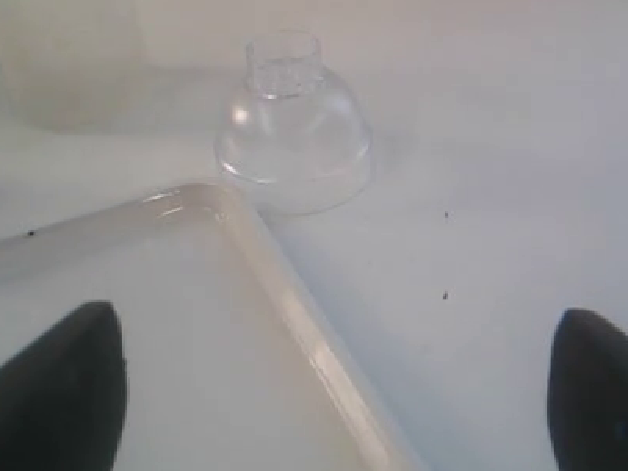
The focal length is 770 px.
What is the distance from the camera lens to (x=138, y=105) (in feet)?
1.651

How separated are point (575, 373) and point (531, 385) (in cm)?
20.7

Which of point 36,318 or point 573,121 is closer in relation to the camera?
point 36,318

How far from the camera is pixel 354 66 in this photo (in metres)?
0.526

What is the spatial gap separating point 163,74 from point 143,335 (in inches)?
9.88

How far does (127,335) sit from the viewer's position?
13.56 inches

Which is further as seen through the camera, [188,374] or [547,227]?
[547,227]

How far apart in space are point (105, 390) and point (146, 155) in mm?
357

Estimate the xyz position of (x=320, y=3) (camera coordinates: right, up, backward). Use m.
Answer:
(0.005, 0.188, -0.615)

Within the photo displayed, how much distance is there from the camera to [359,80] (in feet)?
1.672

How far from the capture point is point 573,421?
11.1 cm

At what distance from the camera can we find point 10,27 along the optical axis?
0.434 metres

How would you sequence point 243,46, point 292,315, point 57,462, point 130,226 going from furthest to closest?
1. point 243,46
2. point 130,226
3. point 292,315
4. point 57,462

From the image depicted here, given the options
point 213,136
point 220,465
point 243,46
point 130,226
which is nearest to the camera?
point 220,465

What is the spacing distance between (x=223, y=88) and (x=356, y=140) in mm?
143

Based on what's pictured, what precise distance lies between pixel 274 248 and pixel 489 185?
12.4cm

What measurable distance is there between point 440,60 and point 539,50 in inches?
2.68

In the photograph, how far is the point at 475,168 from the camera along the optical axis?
1.382 ft

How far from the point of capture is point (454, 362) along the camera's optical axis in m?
0.319

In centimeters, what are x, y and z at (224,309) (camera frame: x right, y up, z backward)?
(-4.0, -3.3, -35.2)

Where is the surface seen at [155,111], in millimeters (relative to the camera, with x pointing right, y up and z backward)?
(-102, 80, -497)

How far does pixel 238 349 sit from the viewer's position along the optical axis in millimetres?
333

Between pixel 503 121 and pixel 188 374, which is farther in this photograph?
pixel 503 121
